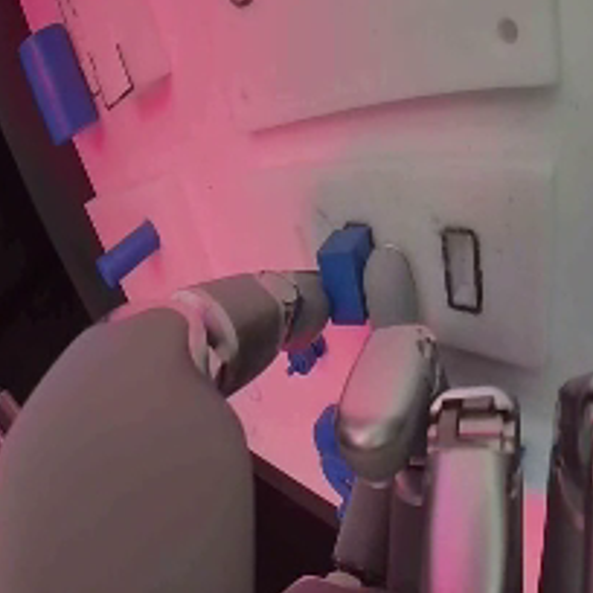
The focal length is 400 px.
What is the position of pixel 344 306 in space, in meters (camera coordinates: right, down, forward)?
(0.016, 0.003, 0.128)

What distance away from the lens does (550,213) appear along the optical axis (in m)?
0.086

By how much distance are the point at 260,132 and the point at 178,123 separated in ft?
0.189

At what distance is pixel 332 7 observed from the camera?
0.324 ft

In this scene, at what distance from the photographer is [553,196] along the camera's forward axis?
3.41 inches

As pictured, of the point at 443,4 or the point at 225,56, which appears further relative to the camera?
the point at 225,56

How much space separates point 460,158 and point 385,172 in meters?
0.023

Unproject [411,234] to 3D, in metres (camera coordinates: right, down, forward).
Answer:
(0.035, -0.016, 0.118)

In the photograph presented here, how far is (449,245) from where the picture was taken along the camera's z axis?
11.0 cm

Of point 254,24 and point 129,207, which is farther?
point 129,207

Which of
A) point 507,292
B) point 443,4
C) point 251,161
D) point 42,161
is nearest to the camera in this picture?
point 443,4

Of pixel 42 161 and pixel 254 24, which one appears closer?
pixel 254 24

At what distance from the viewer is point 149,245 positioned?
0.748ft

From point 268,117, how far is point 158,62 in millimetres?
69

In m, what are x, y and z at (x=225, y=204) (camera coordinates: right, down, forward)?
(-0.035, -0.036, 0.192)

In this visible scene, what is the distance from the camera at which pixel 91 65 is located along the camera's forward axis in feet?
0.620

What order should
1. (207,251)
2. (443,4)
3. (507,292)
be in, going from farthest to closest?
(207,251) > (507,292) > (443,4)

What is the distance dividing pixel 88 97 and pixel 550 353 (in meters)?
0.265

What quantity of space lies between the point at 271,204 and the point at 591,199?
4.56 inches

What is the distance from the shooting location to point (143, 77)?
0.529 feet

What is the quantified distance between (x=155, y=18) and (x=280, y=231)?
96mm

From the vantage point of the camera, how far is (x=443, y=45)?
85mm

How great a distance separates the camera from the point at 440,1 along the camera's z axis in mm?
80
